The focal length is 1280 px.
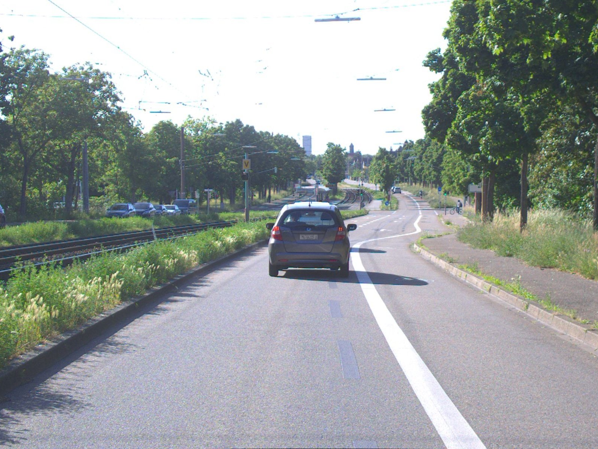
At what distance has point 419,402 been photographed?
990 centimetres

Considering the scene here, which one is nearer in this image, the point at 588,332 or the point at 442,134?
the point at 588,332

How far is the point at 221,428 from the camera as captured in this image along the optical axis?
871cm

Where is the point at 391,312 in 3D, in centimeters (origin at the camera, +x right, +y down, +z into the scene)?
(130, 122, 1793)

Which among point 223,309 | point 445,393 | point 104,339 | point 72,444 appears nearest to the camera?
point 72,444

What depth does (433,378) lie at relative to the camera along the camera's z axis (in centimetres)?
1117

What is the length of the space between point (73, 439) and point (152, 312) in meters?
9.25

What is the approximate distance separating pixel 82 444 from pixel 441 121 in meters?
44.9

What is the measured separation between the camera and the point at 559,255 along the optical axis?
28.7 meters

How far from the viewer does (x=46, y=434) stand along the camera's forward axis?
8.38 meters

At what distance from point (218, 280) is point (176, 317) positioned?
25.2 ft

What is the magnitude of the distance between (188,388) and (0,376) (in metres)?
1.48

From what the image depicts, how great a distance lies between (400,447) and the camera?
807cm

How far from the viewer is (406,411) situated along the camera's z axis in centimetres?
940

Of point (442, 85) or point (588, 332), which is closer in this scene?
point (588, 332)

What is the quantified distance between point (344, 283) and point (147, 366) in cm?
1229

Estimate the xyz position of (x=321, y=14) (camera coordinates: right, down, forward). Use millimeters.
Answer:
(803, -7247, 44545)

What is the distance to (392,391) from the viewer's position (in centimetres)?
1047

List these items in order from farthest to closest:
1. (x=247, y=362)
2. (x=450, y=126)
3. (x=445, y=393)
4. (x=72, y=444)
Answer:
(x=450, y=126) > (x=247, y=362) > (x=445, y=393) > (x=72, y=444)

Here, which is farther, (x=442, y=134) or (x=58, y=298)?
(x=442, y=134)

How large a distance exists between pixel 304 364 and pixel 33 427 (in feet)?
12.5

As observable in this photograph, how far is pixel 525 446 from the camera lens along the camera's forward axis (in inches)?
321

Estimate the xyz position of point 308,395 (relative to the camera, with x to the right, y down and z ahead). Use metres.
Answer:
(0.07, 1.34, 10.15)
